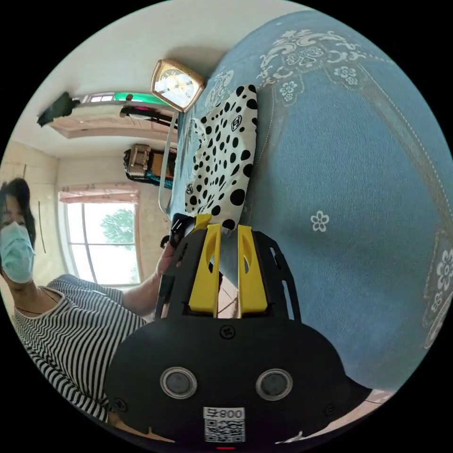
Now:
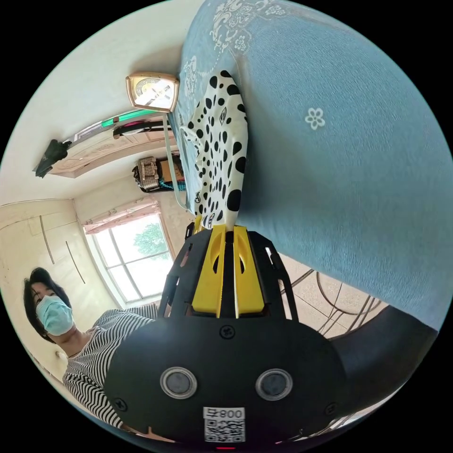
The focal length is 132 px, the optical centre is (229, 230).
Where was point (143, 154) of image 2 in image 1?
[141, 140]
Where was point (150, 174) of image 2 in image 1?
[140, 162]
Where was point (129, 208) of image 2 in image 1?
[108, 189]
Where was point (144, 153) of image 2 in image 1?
[141, 139]
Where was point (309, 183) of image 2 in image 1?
[292, 269]
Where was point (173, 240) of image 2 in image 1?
[141, 235]
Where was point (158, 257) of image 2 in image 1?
[121, 246]
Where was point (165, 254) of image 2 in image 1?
[130, 246]
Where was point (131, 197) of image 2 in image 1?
[114, 179]
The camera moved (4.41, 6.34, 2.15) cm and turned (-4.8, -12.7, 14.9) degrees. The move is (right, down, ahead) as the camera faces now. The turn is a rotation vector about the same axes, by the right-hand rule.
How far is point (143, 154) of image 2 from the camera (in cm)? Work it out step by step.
Same point in image 1: (141, 140)
Lens distortion: too large to triangulate
Depth ~ 177.8 cm
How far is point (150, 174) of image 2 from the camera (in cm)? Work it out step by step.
Same point in image 1: (140, 162)
Lens distortion: too large to triangulate
Depth ~ 202.6 cm
